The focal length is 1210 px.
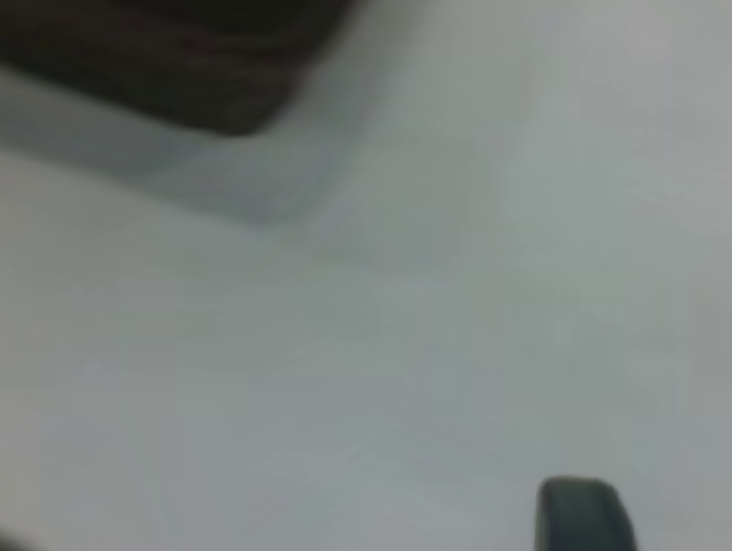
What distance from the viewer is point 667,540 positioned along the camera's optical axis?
44.1cm

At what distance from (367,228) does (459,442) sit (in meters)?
0.100

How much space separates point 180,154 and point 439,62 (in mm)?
125

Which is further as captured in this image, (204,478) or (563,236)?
(563,236)

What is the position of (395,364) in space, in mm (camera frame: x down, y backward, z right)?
(35, -471, 12)

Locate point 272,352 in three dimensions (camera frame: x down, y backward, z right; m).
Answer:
(0.030, -0.470, -0.036)

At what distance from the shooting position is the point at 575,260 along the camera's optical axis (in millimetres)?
499

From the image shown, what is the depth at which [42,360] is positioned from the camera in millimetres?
464

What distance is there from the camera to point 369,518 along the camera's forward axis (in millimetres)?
439

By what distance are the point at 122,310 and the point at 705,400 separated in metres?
0.229

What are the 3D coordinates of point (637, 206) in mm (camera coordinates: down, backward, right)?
(-29, -513, 115)

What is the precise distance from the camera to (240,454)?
1.471 ft

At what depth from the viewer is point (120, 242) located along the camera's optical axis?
0.492 meters

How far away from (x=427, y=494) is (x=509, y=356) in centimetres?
6.6

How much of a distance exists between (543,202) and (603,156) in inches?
1.47

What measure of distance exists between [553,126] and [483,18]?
6.7cm

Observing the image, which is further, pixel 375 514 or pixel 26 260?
pixel 26 260

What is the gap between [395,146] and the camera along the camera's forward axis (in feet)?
1.718

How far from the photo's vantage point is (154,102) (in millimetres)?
484

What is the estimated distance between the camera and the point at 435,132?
52.8 cm

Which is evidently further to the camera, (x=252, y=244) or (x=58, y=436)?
(x=252, y=244)
